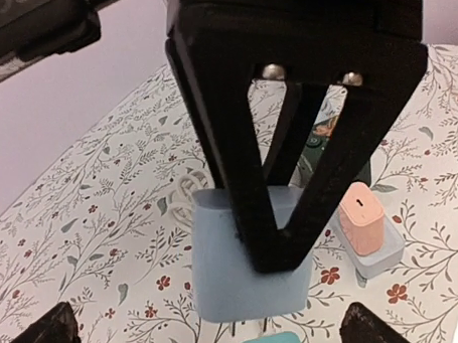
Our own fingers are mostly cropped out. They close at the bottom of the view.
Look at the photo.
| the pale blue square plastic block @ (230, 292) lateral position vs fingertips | Right 0.7 centimetres |
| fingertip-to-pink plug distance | 18.6 centimetres |
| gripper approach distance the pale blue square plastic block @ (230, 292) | 1.5 centimetres |
